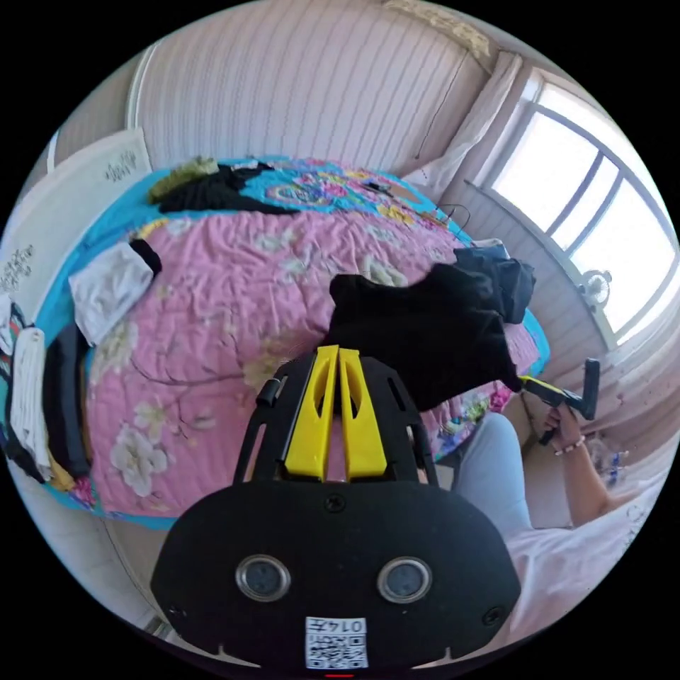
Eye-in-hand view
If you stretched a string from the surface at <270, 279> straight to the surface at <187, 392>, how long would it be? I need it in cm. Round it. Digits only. 40
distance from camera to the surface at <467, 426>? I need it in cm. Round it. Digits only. 55
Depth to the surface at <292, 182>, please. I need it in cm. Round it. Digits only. 107
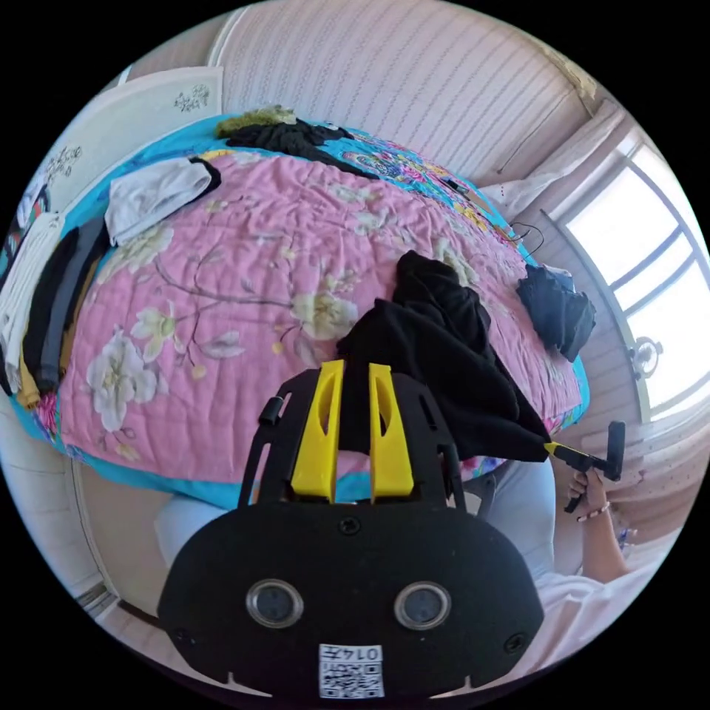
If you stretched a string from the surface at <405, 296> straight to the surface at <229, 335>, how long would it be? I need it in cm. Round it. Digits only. 35
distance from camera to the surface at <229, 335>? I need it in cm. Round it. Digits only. 30
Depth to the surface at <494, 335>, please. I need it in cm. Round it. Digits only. 55
